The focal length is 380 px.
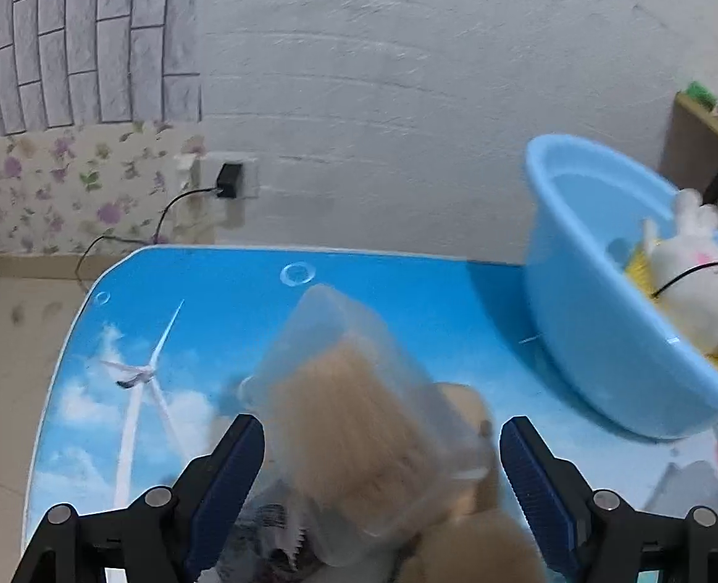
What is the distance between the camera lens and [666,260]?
17.5 cm

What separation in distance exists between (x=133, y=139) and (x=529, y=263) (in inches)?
28.41

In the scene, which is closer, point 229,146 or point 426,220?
point 229,146

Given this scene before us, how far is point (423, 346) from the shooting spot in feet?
0.68

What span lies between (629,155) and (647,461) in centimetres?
73.0

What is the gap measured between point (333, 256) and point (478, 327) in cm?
10.3

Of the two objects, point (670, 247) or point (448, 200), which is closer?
point (670, 247)

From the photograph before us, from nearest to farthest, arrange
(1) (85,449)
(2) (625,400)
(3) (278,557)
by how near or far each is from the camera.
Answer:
(3) (278,557)
(1) (85,449)
(2) (625,400)

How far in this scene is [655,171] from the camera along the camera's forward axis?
2.109 ft

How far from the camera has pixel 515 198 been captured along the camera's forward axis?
0.74 meters

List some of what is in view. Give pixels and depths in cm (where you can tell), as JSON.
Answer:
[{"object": "clear box", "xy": [360, 425]}, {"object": "plush toy", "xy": [477, 580], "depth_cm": 9.0}]

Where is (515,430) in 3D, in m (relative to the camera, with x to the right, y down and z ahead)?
(0.043, 0.038, 0.093)

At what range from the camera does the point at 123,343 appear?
18.0 cm

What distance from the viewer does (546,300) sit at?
194 mm

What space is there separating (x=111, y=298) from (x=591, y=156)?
358 mm

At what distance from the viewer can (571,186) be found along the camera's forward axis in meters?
0.25

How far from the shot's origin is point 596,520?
2.21 inches

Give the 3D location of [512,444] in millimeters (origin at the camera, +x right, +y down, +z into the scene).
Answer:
(43, 43, 94)
